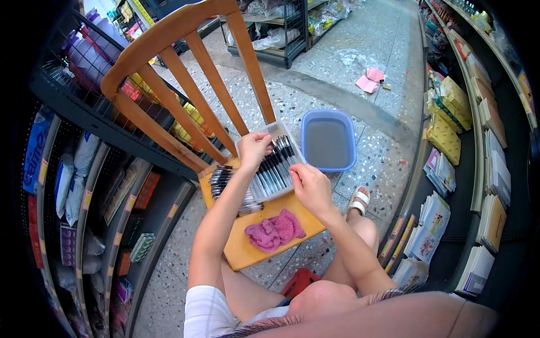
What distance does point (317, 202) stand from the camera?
0.329m

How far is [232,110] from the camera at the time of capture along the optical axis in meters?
0.413

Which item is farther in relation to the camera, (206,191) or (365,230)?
(206,191)

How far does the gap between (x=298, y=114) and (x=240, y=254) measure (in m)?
0.852

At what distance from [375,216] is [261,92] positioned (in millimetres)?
833

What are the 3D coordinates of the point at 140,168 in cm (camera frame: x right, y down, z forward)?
(-58.8, -1.4, 56.8)

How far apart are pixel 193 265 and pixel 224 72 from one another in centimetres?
143.8

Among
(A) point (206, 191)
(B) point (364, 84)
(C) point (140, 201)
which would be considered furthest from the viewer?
(B) point (364, 84)

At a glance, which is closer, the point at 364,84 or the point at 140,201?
the point at 140,201

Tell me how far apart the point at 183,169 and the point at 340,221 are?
0.713m

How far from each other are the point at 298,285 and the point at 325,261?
0.240 metres

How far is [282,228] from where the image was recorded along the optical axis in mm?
469

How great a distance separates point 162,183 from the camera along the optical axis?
2.915 ft

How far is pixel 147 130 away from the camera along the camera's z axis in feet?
1.131

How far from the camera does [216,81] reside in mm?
344

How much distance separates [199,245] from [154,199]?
2.715 feet

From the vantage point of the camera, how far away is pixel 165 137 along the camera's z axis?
409 mm

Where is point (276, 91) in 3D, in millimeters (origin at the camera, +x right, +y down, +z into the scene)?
(-14, -555, 1106)

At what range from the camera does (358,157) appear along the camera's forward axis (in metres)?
0.915

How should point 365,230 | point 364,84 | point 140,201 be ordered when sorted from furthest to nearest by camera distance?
point 364,84, point 140,201, point 365,230

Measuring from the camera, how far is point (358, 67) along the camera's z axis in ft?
3.535

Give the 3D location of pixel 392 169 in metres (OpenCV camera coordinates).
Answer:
(0.680, -0.014, 0.865)
